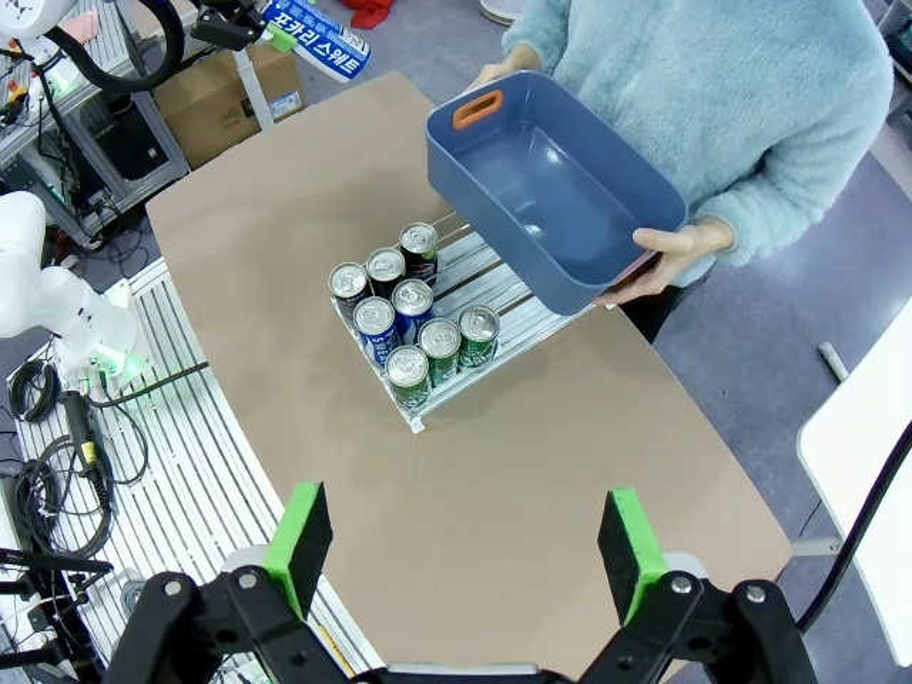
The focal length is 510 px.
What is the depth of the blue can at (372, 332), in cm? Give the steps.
Real span ≈ 4.3 cm
Endpoints: (361, 337), (393, 325)
Span in the image = √((393 - 361)² + (337 - 325)²) = 34 px
Depth = focal length · real span / span in the image = 510 · 4.3 / 34 = 64.5 cm
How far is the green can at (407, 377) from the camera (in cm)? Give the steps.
Real span ≈ 4.9 cm
Endpoints: (387, 379), (428, 376)
Span in the image = √((428 - 387)² + (379 - 376)²) = 41 px
Depth = focal length · real span / span in the image = 510 · 4.9 / 41 = 61.0 cm
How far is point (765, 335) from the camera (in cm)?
175.7
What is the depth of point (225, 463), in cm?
83.1
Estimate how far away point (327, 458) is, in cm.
70.8
